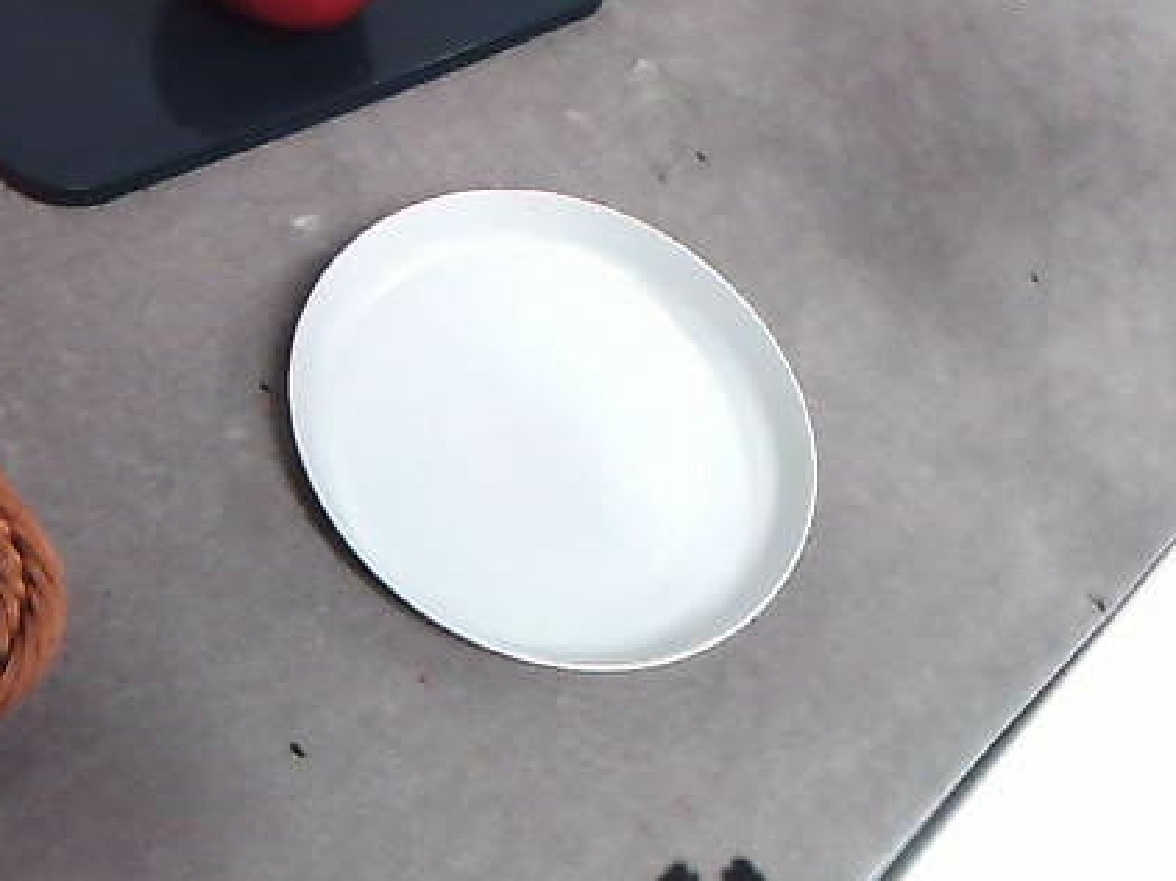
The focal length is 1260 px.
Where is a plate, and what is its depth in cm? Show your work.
Pixel: (558, 441)
Edge pixels: (359, 236), (745, 623)
Size in pixels = sqrt((745 - 359)^2 + (623 - 236)^2) = 547 px
True size ≈ 18.8 cm
Distance = focal length * true size / size in pixels = 1260 * 18.8 / 547 = 43.3 cm
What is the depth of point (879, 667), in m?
0.468
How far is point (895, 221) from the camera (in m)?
0.565
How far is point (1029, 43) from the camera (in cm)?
65.6
